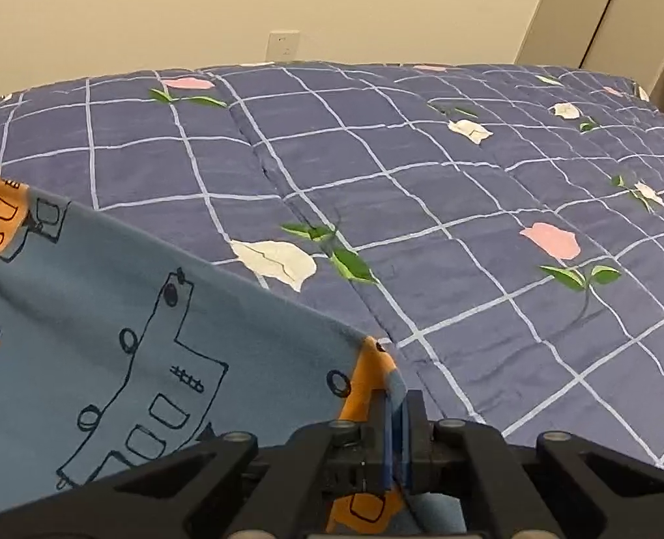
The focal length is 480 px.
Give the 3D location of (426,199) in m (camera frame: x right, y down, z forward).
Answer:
(0.065, -0.049, 0.330)

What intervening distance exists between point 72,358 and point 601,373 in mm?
269

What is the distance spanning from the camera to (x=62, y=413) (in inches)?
6.53

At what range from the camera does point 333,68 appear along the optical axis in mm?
508

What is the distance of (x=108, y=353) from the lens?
0.540 ft

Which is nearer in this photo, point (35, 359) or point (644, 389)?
point (35, 359)

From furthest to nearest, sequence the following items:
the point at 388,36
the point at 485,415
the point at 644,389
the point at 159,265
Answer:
1. the point at 388,36
2. the point at 644,389
3. the point at 485,415
4. the point at 159,265

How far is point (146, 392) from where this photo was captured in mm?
158

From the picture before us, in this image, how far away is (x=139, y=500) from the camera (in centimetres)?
6.5

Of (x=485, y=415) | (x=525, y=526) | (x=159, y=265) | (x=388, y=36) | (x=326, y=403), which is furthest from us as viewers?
(x=388, y=36)

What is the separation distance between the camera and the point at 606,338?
10.29 inches

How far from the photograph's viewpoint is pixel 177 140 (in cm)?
32.4

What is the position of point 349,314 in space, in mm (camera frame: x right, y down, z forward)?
(9, 22, 238)

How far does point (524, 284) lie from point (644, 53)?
142.2 cm

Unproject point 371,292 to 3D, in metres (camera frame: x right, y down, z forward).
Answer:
(0.020, 0.012, 0.252)

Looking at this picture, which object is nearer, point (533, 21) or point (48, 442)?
point (48, 442)

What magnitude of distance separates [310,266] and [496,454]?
0.616 feet

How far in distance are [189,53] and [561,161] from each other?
1.00 m

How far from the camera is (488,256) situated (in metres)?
0.30

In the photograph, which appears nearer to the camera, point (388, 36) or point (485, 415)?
point (485, 415)

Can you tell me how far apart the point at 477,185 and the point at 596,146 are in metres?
0.27

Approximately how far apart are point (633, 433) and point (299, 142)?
0.30m

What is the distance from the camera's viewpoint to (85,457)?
6.09 inches
